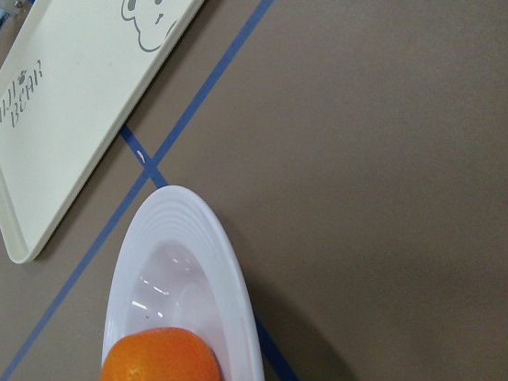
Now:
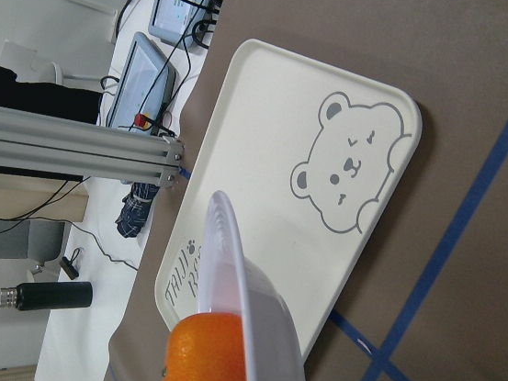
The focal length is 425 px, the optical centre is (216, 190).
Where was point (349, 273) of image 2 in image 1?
[144, 86]
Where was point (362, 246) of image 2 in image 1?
[160, 58]
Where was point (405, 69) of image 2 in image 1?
out of view
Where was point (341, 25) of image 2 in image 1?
out of view
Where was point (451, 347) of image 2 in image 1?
[205, 149]
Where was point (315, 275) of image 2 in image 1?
[119, 94]
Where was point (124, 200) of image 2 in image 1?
out of view
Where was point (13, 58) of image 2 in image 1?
out of view
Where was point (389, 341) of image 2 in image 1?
[161, 149]
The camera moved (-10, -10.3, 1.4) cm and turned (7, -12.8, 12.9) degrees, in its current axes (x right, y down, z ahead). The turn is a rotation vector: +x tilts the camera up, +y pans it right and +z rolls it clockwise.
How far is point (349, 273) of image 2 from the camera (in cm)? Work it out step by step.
Match in image 1: (144, 86)
Lens distortion: small
Without the rotation = (144, 86) rotated by (-7, 12.8, -12.9) degrees = (225, 148)
Disparity in y = 148 - 273 = -125 px
Pixels from centre = 148 - 190 = -42 px
Depth = (focal length · move down - pixels from centre · move ahead) / disparity = (425 · (-10.3) - (-42) · 1.4) / (-125) = (-4377.5 - (-58.8)) / (-125) = -4318.7 / (-125) = 34.5 cm
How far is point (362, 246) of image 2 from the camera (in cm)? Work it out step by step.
Match in image 1: (160, 58)
Lens distortion: small
Without the rotation = (160, 58) rotated by (-7, 12.8, -12.9) degrees = (234, 119)
Disparity in x = 234 - 362 = -128 px
Pixels from centre = 234 - 216 = 18 px
Depth = (focal length · move right - pixels from centre · move ahead) / disparity = (425 · (-10) - 18 · 1.4) / (-128) = (-4250 - 25.2) / (-128) = -4275.2 / (-128) = 33.4 cm
